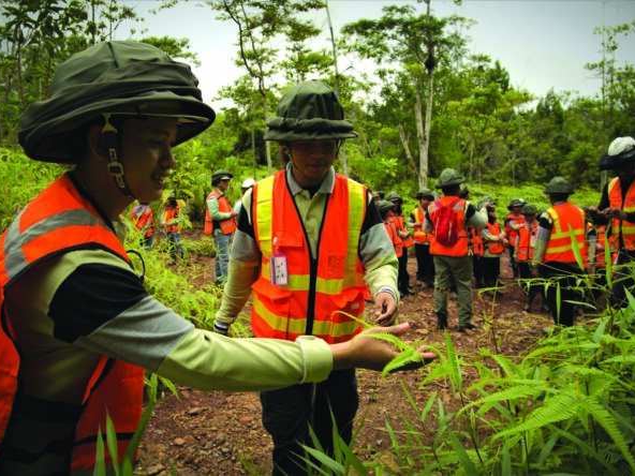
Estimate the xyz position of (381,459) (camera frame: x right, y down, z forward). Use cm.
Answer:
(27, 93, 164)

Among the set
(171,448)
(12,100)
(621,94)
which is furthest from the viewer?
(621,94)

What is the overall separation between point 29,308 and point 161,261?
426cm

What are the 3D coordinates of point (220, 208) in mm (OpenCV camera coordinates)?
(-2346, -711, 9324)

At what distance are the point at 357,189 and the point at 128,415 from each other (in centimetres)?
169

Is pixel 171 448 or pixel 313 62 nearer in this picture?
pixel 171 448

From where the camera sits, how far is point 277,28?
47.4ft

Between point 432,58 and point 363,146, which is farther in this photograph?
point 363,146

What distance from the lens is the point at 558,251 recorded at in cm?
568

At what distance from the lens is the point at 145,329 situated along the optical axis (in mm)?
992

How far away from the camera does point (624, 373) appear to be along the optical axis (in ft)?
3.80

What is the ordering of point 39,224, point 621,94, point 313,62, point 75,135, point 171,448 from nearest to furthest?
point 39,224, point 75,135, point 171,448, point 313,62, point 621,94

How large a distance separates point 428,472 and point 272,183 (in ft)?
5.62

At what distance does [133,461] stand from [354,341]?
965 mm

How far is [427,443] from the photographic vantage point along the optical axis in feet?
10.6

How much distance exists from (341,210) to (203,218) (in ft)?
49.2

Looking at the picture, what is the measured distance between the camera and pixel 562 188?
5821 mm

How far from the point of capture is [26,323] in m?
1.04

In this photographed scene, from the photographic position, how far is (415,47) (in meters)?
16.9

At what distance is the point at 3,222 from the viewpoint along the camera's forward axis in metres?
3.65

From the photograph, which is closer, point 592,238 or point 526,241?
point 592,238

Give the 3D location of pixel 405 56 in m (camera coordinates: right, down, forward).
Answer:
(3.90, -8.04, 17.28)

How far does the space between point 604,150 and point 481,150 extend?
6.86 m
